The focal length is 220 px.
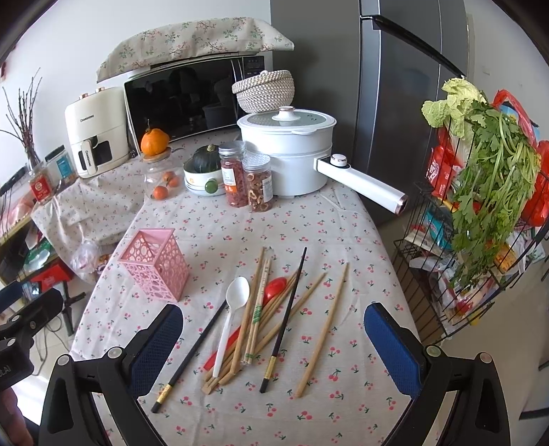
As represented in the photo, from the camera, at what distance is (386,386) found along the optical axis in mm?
190

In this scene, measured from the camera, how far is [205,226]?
462 mm

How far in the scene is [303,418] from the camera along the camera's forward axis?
0.571ft

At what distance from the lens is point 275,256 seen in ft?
1.28

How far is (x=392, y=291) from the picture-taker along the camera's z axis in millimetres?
307

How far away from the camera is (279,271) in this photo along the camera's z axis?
36.3 cm

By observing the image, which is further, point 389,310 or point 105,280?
point 105,280

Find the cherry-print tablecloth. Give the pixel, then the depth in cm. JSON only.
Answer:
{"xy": [343, 224], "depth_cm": 44.9}

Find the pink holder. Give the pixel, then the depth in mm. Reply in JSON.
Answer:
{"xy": [155, 267], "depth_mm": 261}

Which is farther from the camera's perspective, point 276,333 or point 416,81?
point 416,81

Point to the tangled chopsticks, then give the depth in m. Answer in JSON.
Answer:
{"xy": [251, 323], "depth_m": 0.284}

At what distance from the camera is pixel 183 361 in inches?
9.21

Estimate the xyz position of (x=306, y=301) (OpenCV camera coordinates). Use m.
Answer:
(0.048, 0.119, 0.314)

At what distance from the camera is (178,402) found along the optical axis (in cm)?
18.9

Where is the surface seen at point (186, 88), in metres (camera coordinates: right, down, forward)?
(-0.263, -0.415, 0.533)

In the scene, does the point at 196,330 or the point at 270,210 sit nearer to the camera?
the point at 196,330

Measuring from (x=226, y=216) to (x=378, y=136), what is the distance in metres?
0.49

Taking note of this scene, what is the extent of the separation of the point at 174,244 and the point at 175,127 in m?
0.46

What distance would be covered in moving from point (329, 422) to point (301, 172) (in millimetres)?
458

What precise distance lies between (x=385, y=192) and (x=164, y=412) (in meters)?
0.49
